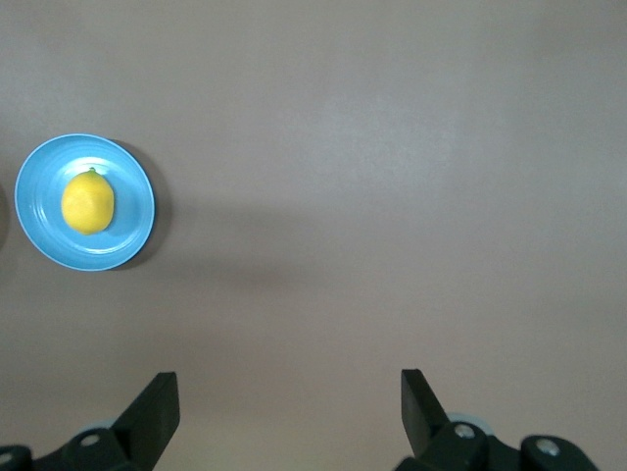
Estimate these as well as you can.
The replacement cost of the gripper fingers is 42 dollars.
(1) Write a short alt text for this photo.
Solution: A yellow lemon sits on a round blue plate on a plain surface, with dark gripper fingers at the bottom edge.
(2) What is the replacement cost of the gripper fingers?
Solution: 42 dollars
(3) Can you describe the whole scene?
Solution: A blue plate holding a yellow lemon rests on the left side of a smooth grey-beige surface. Two black gripper fingers reach in from the bottom of the view. The rest of the surface is empty apart from soft shadows and reflected light.
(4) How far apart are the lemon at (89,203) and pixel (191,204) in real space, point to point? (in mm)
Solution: 133
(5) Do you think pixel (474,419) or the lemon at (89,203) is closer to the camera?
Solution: lemon at (89,203)
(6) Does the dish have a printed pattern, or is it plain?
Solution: It is plain, with no printed pattern.
